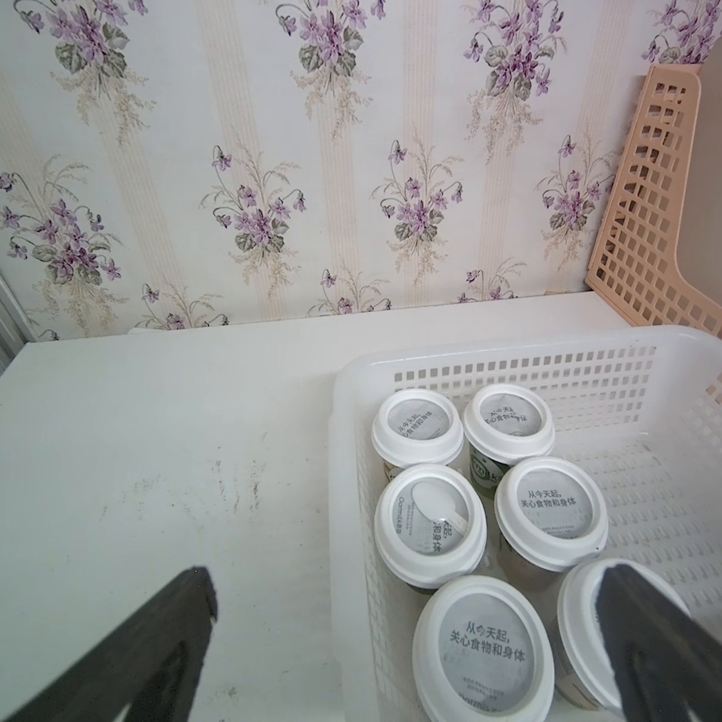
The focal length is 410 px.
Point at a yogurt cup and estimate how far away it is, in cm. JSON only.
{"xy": [482, 655], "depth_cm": 20.7}
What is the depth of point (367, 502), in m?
0.268
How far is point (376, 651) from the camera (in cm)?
19.1
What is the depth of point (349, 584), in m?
0.207
